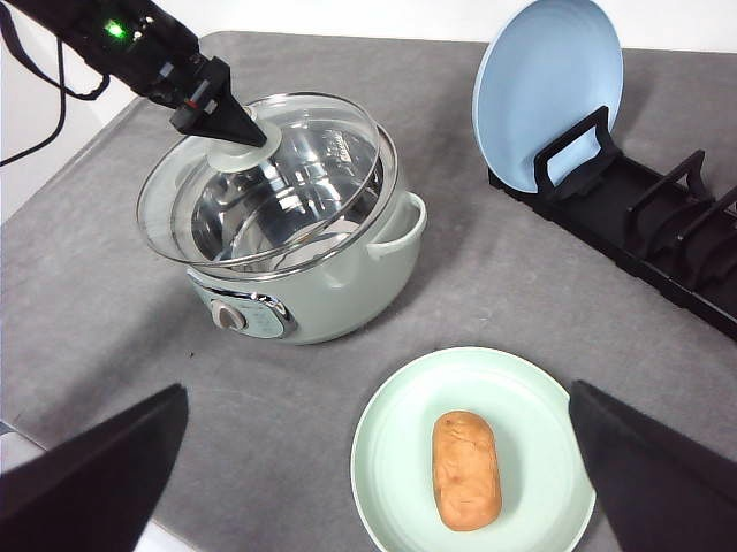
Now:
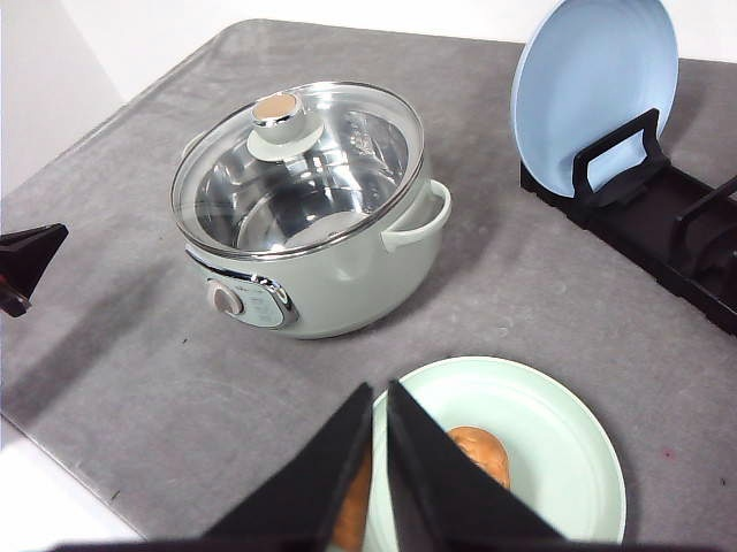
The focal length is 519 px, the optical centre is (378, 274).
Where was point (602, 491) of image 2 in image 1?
[577, 456]
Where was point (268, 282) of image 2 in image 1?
[267, 298]
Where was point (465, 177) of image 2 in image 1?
[438, 179]
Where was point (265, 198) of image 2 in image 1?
[253, 215]
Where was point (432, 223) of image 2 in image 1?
[411, 232]
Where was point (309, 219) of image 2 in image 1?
[296, 230]
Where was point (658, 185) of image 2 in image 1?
[612, 175]
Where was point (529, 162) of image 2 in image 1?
[493, 165]
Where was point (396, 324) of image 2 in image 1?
[386, 323]
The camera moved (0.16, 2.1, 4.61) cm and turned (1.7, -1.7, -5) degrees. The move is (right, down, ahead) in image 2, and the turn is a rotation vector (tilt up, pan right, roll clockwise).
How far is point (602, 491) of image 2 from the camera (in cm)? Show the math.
In image 1: (577, 456)
Lens distortion: small
Corrected for the turn = (577, 456) rotated by (-1.7, 1.7, 5) degrees = (579, 494)
Parallax in x = 579 - 602 = -23 px
Pixels from centre = 579 - 378 = 201 px
Depth = (focal length * move right - pixels from centre * move ahead) / parallax = (519 * 0.16 - 201 * 4.61) / (-23) = (83.04 - 926.61) / (-23) = -843.57 / (-23) = 36.7 cm
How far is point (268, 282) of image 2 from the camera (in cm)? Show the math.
In image 1: (267, 298)
Lens distortion: small
Corrected for the turn = (267, 298) rotated by (-1.7, 1.7, 5) degrees = (281, 304)
Parallax in y = 304 - 282 = 22 px
Pixels from centre = 304 - 274 = 30 px
Depth = (focal length * move down - pixels from centre * move ahead) / parallax = (519 * 2.1 - 30 * 4.61) / 22 = (1089.9 - 138.3) / 22 = 951.6 / 22 = 43.3 cm
